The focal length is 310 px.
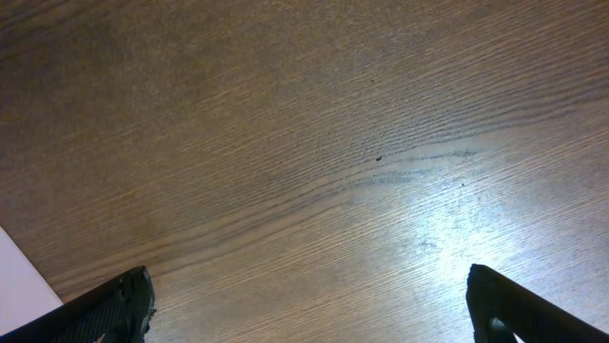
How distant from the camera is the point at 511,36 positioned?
0.654 ft

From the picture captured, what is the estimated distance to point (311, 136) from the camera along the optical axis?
0.679 ft

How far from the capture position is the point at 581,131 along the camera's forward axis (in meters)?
0.222

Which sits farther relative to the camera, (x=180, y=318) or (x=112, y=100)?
(x=180, y=318)

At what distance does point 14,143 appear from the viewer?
0.632 feet

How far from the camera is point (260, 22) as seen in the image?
0.185 metres

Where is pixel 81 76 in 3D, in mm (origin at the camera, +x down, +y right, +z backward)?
(-57, -133, -185)

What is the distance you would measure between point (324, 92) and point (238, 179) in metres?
0.081

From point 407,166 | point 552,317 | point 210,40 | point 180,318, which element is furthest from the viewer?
point 180,318

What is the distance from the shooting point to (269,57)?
191 mm

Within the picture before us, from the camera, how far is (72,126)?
0.631ft

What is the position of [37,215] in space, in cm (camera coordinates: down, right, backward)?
(3.1, -17.9, -20.7)

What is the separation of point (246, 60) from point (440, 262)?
0.683 feet

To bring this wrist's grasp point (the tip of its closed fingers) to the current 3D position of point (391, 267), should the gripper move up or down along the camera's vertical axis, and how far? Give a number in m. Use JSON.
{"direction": "down", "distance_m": 0.041}

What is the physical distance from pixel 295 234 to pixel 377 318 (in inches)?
4.12

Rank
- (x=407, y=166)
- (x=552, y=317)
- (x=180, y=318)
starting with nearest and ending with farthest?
(x=552, y=317)
(x=407, y=166)
(x=180, y=318)

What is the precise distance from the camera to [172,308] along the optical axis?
0.773ft

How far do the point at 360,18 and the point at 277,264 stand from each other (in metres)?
0.178

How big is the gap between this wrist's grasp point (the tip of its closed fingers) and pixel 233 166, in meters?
0.128

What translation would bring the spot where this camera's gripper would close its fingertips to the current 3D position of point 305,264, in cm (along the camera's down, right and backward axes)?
(3.6, 0.3, -14.0)

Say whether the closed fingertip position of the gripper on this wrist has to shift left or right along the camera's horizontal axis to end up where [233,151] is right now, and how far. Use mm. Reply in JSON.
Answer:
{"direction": "left", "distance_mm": 45}

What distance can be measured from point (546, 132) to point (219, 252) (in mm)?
252

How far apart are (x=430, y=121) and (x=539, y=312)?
6.39 inches

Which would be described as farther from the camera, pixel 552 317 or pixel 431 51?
pixel 431 51

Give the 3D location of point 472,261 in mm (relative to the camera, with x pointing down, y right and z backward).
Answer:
(73, 137, -246)

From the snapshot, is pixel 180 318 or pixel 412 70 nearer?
pixel 412 70

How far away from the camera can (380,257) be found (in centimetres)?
23.8
